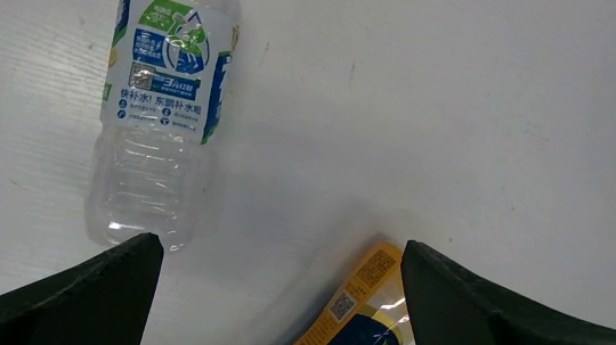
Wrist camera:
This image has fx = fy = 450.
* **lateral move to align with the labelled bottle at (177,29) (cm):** left 5.6
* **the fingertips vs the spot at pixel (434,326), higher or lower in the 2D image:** higher
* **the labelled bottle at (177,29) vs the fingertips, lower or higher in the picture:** higher
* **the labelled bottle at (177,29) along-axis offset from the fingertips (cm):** 12.7
